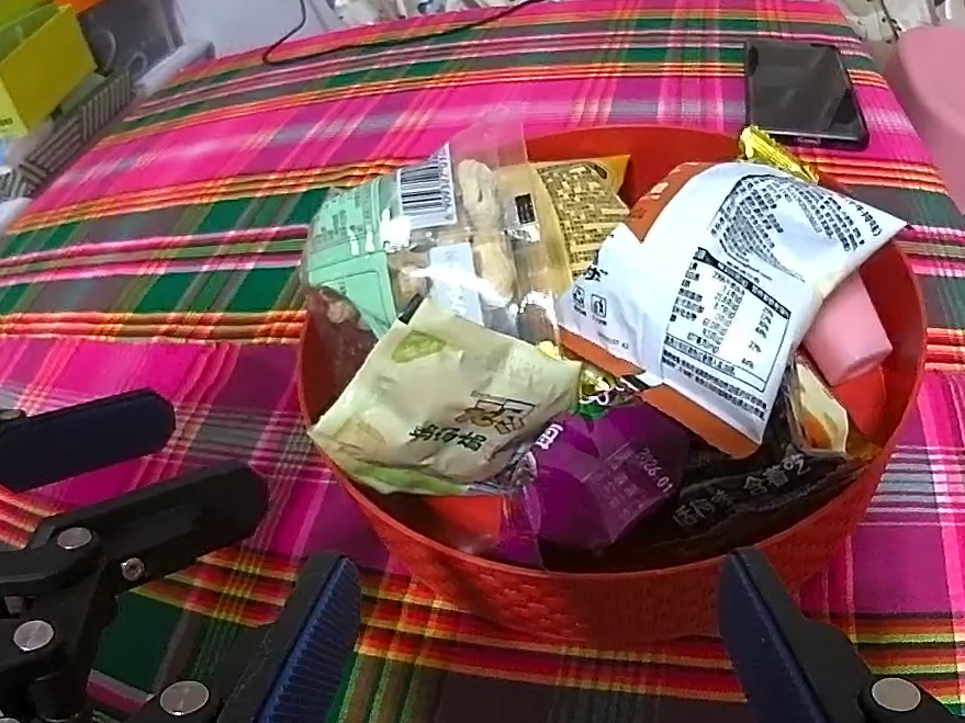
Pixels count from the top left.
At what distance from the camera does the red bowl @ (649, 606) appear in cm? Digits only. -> 16.4
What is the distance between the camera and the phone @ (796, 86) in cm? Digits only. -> 40.0
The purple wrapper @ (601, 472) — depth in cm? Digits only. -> 17.7
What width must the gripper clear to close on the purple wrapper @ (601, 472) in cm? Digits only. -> 3.5
